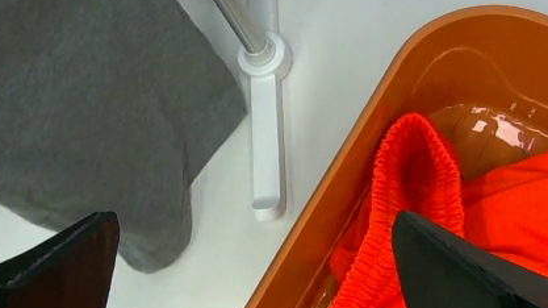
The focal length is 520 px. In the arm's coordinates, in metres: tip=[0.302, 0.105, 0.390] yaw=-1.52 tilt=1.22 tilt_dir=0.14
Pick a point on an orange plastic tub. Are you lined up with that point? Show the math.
Orange plastic tub: at (518, 83)
Spot straight below the gripper: (348, 293)
Offset right in the picture ≈ 0.154 m
Offset up in the picture ≈ 0.169 m
Picture right, in the arm's axes = (cos(yaw), sin(yaw)) = (cos(-1.52), sin(-1.52)) = (0.051, -0.999)
Picture up, in the arm's axes = (-sin(yaw), cos(yaw)) = (0.999, 0.051)
Move = offset right × picture right + offset up × picture up = 0.154 × (0.051, -0.999) + 0.169 × (0.999, 0.051) = (0.177, -0.145) m
Target = tip + move = (0.302, 0.105) + (0.177, -0.145) = (0.479, -0.040) m
Length of the move = √(0.177² + (-0.145)²) = 0.229 m
Lined up (within 0.02 m)? 0.229 ≥ 0.02, so no
